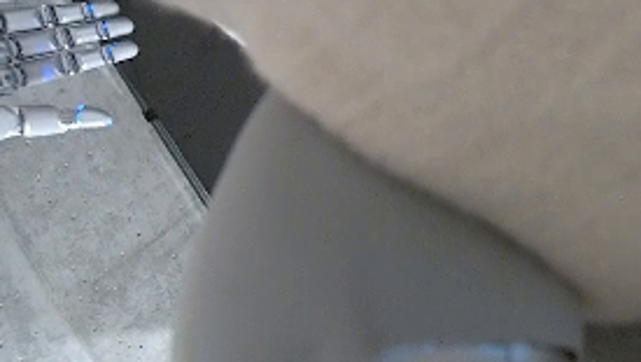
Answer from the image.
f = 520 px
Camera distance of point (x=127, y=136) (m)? 1.253 m
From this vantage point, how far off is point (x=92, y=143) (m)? 1.182 m
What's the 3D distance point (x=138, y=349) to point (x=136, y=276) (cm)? 13.3 cm
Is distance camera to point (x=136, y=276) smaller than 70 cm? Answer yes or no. no
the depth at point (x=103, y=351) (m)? 1.097 m
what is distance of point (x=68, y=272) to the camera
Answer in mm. 1081 mm
